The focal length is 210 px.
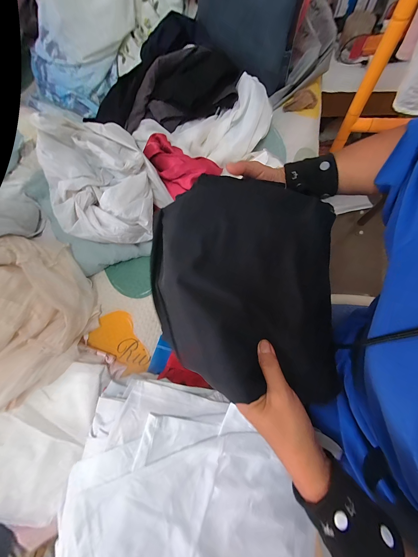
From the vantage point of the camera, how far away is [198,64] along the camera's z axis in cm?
48.6

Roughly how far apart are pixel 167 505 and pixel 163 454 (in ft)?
0.178

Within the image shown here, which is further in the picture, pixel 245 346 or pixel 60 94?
pixel 60 94

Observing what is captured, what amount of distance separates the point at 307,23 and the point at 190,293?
2.776 ft

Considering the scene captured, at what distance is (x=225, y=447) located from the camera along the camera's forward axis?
0.279m

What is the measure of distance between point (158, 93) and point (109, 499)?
0.778 meters

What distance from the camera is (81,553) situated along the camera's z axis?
254 millimetres

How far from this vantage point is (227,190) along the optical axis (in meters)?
0.245

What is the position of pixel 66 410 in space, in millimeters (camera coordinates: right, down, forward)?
(-275, 255, 399)

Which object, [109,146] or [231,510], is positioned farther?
[109,146]

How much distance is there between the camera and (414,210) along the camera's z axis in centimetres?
21.9

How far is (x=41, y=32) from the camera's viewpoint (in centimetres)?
57.2

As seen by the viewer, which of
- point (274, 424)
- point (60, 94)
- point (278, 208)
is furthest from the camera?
point (60, 94)

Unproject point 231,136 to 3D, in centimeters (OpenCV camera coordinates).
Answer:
(5.4, -34.7, 50.1)

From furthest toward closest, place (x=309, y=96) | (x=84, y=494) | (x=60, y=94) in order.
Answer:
(x=60, y=94) > (x=309, y=96) > (x=84, y=494)

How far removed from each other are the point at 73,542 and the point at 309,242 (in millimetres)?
480

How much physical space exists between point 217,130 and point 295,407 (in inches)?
22.53

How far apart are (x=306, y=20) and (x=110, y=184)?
70.7 centimetres

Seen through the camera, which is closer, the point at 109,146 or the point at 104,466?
the point at 104,466

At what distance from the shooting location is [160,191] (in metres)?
0.460

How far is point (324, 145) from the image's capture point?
105.6cm

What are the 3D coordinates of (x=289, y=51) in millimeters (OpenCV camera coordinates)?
(188, -530, 480)

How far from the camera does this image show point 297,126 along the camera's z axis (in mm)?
543
